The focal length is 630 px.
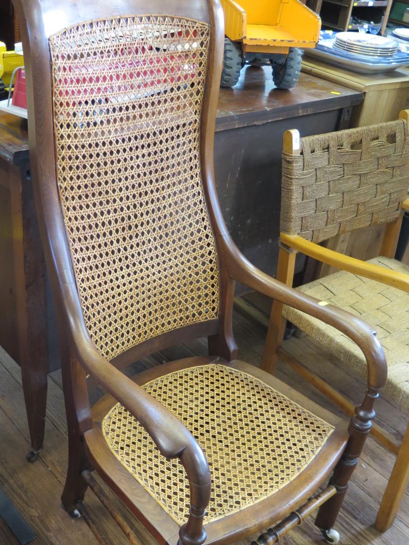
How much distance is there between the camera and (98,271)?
1275mm

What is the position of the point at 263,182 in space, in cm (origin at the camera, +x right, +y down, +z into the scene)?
(17, -27, 189)

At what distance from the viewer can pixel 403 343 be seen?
63.8 inches

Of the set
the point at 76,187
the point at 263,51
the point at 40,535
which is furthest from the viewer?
the point at 263,51

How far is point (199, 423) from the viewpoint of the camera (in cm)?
131

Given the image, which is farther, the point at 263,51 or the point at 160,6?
the point at 263,51

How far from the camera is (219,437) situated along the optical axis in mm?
1286

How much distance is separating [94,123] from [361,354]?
2.72 ft

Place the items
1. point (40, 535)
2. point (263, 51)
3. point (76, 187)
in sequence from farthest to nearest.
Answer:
point (263, 51) > point (40, 535) > point (76, 187)

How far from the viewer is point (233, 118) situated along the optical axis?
1.64 metres

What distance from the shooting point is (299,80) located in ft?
6.58

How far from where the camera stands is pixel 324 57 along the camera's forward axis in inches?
82.7

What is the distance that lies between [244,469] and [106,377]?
0.36 meters

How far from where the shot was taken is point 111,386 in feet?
3.37

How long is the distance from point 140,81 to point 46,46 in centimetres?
23

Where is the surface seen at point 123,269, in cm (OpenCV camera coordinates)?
(-17, -1, 132)

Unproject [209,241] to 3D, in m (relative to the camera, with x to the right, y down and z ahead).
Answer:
(0.01, -0.07, 1.45)

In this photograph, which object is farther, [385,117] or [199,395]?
[385,117]

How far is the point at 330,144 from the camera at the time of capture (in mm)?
1663

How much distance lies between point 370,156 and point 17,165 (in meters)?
0.98

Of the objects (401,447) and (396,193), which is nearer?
(401,447)

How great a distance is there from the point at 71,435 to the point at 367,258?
146 centimetres

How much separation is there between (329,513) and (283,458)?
352mm
